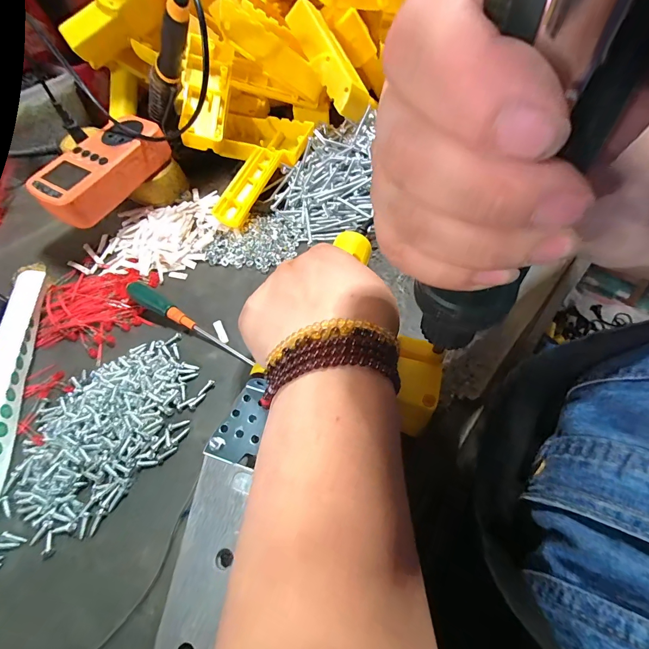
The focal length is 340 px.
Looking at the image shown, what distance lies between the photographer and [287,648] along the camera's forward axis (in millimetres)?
100

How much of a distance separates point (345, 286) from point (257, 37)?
29.3 centimetres

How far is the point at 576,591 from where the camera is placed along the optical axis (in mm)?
128

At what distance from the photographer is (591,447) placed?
0.504ft

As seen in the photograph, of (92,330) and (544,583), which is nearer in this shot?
(544,583)

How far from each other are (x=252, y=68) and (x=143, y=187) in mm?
179

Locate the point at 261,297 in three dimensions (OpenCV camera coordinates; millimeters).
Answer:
(-37, -16, 196)

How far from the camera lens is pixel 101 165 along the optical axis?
0.32m

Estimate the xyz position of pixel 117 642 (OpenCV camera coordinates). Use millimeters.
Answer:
(-106, 162, 174)

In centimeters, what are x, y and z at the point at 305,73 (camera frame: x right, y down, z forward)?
(-1.9, -25.2, 34.2)

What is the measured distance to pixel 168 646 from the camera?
150mm

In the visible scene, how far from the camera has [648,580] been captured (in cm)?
10.9

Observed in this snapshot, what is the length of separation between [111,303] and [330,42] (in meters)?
0.32

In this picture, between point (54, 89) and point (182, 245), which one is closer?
point (182, 245)

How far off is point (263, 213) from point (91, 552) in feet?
0.99

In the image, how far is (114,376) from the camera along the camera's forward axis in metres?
0.25

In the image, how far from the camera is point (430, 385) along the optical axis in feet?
0.62

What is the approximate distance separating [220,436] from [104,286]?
0.20m

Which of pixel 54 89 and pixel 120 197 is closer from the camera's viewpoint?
pixel 120 197

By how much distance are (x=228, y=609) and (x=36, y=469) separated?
180mm

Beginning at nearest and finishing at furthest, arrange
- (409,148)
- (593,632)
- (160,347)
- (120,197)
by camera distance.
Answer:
(409,148)
(593,632)
(160,347)
(120,197)

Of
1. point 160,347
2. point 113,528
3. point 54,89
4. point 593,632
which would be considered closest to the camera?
point 593,632

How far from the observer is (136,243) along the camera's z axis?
1.131 feet
